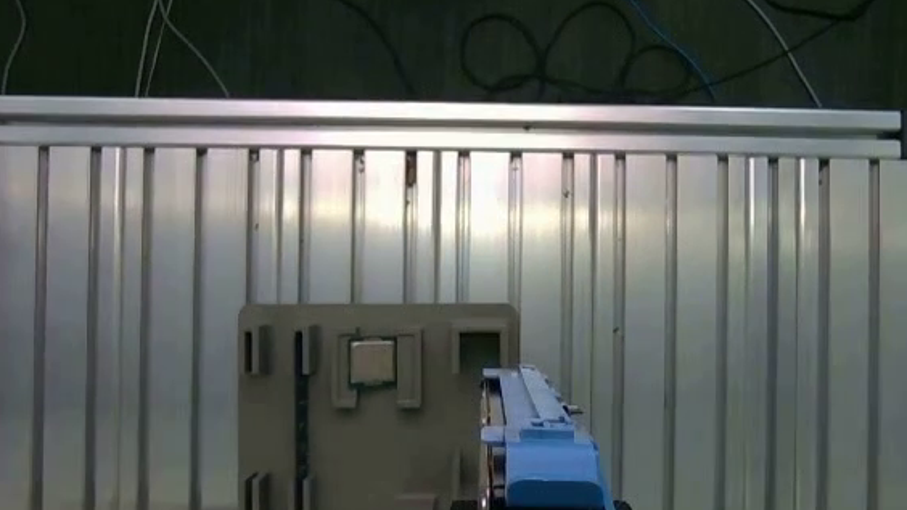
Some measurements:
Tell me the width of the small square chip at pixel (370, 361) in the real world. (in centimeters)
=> 3.2 cm.
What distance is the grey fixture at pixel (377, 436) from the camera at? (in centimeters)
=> 47.3 cm.
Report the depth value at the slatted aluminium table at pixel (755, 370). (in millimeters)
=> 487 mm.
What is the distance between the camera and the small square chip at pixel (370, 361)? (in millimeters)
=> 466 mm.
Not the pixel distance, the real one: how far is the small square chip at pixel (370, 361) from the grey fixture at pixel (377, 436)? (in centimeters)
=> 5.8 cm.
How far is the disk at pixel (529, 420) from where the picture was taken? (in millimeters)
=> 152 mm.
